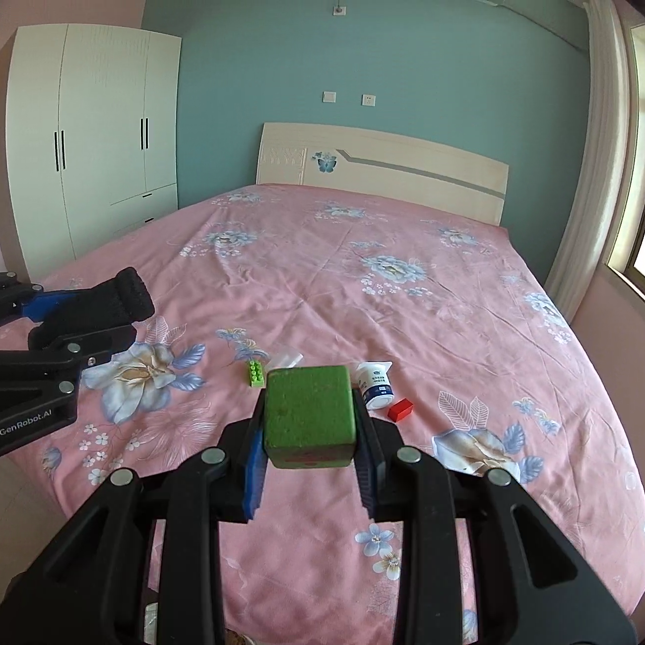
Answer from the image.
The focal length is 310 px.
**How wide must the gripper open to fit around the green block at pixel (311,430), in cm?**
2.9

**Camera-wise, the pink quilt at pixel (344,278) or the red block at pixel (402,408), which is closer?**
red block

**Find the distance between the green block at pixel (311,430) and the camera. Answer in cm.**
9.3

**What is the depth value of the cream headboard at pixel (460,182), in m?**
1.692

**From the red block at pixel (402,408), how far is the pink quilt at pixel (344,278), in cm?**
48.1

